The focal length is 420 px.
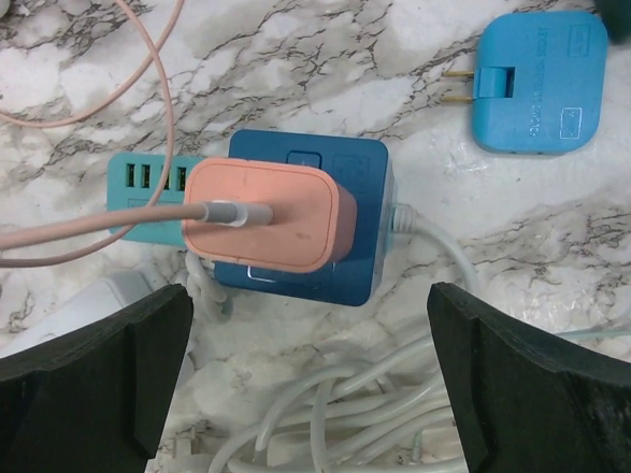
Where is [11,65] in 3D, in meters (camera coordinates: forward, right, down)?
(0.281, -0.201, -0.113)

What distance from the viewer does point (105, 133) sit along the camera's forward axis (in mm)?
270

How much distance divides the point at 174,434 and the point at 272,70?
0.239 metres

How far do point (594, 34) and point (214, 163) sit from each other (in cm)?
18.7

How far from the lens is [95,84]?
0.882 feet

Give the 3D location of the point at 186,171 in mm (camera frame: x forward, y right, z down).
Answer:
(227, -69, -35)

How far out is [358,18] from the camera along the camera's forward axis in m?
0.229

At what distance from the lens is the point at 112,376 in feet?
0.316

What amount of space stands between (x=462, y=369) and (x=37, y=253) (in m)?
0.290

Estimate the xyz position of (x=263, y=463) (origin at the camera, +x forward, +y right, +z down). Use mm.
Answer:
(223, -27, 121)

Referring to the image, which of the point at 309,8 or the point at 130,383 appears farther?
the point at 309,8

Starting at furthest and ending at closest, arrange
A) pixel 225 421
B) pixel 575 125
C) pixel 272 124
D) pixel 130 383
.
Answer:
pixel 225 421 → pixel 272 124 → pixel 575 125 → pixel 130 383

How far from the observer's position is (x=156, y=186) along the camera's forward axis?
0.232m

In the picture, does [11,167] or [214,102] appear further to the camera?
[11,167]

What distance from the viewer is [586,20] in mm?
189

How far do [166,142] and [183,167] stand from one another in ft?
0.150

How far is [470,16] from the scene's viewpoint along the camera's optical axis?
216 mm

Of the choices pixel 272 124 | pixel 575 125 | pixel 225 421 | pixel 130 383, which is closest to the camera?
pixel 130 383

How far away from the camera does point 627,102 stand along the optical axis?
203 mm

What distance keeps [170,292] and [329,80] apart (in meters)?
0.155

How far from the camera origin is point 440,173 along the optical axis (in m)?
0.226

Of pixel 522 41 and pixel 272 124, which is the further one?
pixel 272 124

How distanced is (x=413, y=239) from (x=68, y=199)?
224 millimetres
